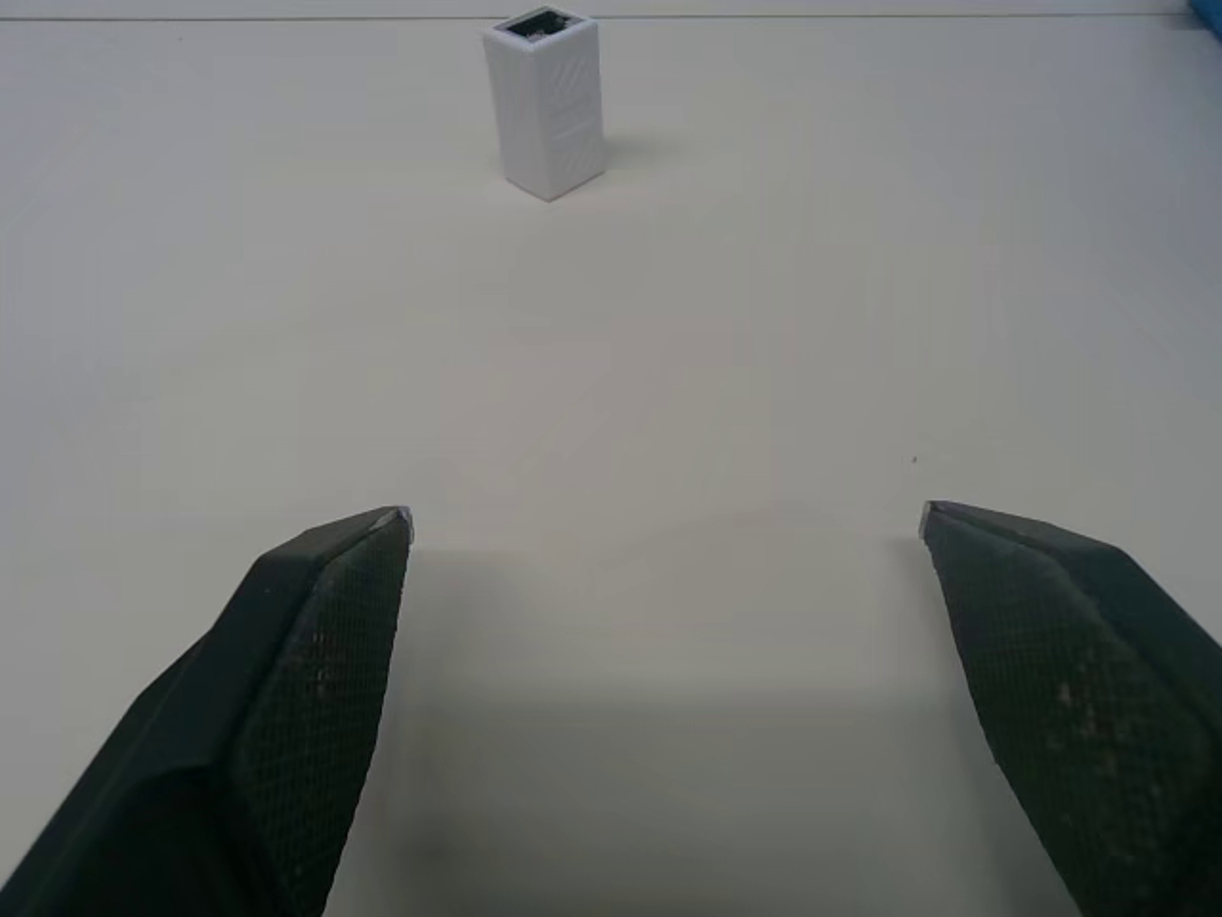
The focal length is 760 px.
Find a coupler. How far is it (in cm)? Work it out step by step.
Pixel: (547, 107)
Edges: (496, 111), (602, 95)
Apparent span = sqrt((602 - 496)^2 + (111 - 95)^2) = 107 px
Physical span ≈ 2.3 cm
Depth = focal length * physical span / apparent span = 760 * 2.3 / 107 = 16.3 cm
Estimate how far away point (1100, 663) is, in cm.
6.5
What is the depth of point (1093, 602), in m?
0.066
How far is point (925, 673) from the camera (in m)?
0.095
